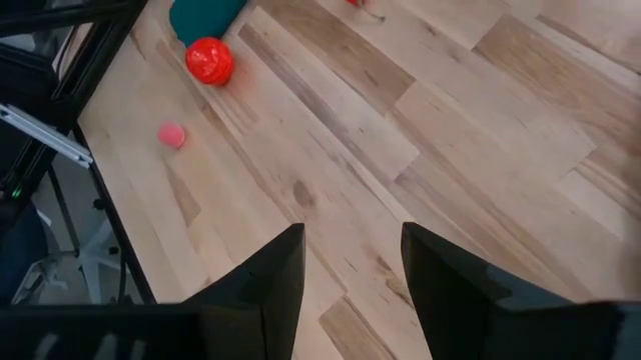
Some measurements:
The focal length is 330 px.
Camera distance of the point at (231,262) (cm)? 35.7 cm.
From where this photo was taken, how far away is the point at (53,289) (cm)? 137.8 cm.
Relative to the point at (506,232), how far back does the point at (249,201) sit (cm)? 12.3 cm.
